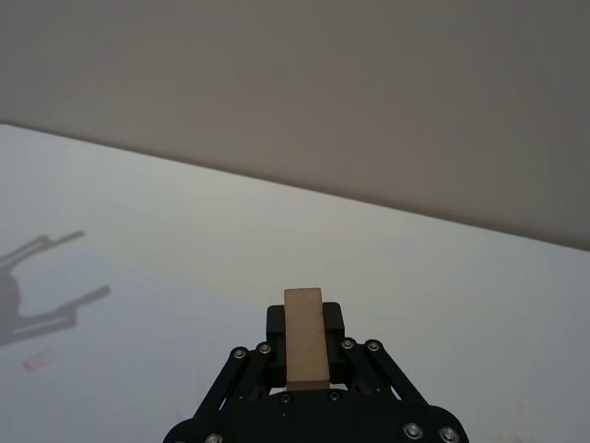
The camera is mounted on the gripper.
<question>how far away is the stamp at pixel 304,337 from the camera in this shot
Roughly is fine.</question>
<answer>~15 cm</answer>
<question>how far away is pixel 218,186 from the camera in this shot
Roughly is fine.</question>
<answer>~38 cm</answer>
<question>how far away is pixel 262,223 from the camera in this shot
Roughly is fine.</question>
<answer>~34 cm</answer>
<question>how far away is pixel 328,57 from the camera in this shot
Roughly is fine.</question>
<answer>~30 cm</answer>
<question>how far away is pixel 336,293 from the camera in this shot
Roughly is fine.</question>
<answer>~29 cm</answer>
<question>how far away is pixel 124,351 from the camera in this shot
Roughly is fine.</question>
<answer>~25 cm</answer>
